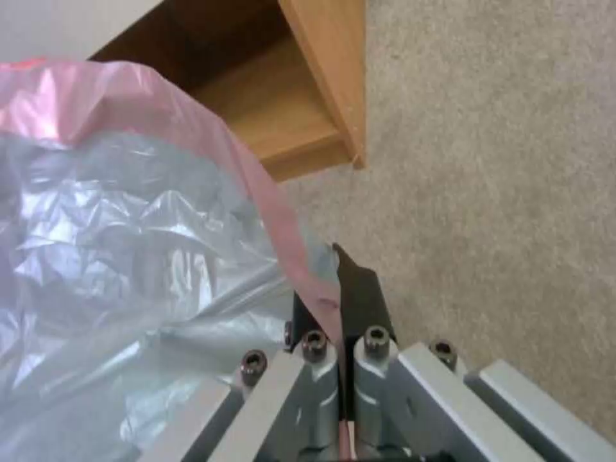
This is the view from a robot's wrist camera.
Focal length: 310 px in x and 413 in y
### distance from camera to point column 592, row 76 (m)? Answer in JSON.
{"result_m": 0.377}

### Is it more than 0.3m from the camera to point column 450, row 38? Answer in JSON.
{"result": true}

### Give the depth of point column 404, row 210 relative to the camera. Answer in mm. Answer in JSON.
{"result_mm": 431}

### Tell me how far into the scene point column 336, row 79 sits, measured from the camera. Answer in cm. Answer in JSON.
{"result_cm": 42.7}

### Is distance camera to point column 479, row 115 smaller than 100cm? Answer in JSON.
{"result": true}

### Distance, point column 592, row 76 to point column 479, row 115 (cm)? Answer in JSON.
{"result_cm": 12.4}

